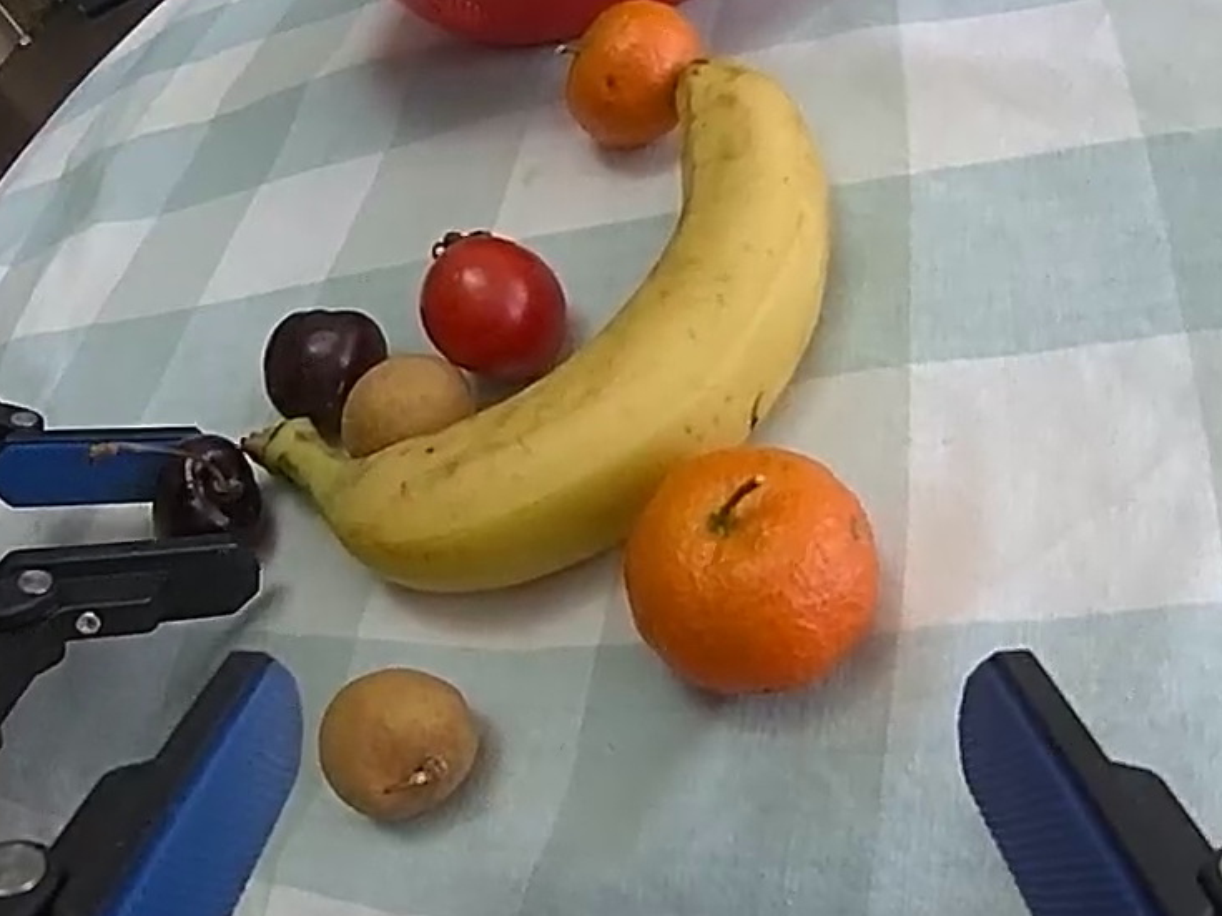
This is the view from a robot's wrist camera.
1. If the image were displayed upside down on a monitor, which of the mandarin near (750, 572) or the small brown fruit near (401, 740) would a viewer see further up the screen?
[A] the small brown fruit
[B] the mandarin
[A] the small brown fruit
2. Suppose the small brown fruit near (401, 740) stays put and the mandarin near (750, 572) is blown toward it. Would the mandarin near (750, 572) drift to the right in the photo?
[A] no
[B] yes
[A] no
3. Which way would you flick the mandarin near (750, 572), left or right from the camera's view, to widen its gap to the small brown fruit near (401, 740)?
[A] left
[B] right
[B] right
